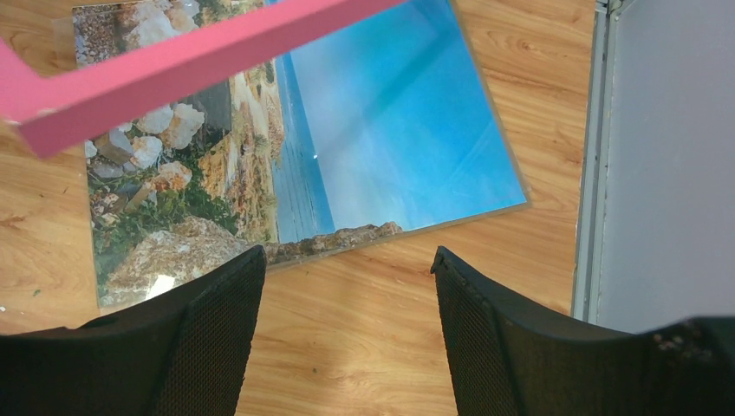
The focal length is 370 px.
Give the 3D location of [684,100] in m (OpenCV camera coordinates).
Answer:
(0.326, -0.107, 0.376)

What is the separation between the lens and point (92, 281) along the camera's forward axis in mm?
307

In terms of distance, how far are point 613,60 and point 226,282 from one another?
576mm

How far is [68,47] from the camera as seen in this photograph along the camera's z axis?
0.359 metres

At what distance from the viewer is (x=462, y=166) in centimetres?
38.0

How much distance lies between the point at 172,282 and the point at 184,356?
0.262 metres

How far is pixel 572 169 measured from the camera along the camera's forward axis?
0.402 metres

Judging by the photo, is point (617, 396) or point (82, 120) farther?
point (82, 120)

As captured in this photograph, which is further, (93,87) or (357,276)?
(357,276)

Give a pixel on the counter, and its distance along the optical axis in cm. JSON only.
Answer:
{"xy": [364, 347], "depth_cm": 32.3}

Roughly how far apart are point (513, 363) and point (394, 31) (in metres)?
0.411

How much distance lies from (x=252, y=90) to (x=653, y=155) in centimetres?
42.8

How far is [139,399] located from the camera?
67 mm

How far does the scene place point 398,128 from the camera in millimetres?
381

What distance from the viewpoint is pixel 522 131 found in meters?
0.406

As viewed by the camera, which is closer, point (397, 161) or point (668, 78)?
point (397, 161)

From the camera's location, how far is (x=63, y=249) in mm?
310

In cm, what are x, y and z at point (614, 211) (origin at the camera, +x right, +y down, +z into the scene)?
(29.2, 0.6, 43.0)
